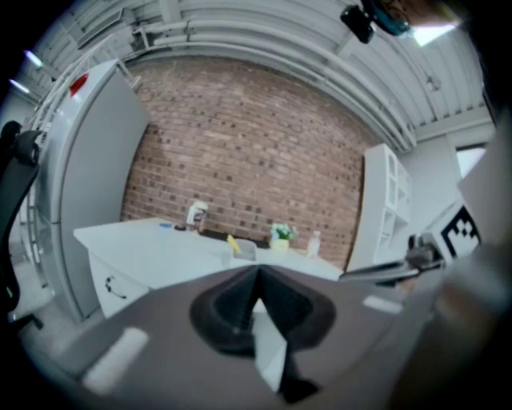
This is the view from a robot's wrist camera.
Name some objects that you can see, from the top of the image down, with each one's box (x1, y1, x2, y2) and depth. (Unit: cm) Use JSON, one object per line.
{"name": "white coffee machine", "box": [186, 201, 208, 232], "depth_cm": 64.7}
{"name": "potted plant", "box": [270, 223, 298, 252], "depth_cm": 72.8}
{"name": "clear plastic bottle", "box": [307, 231, 321, 258], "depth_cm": 68.8}

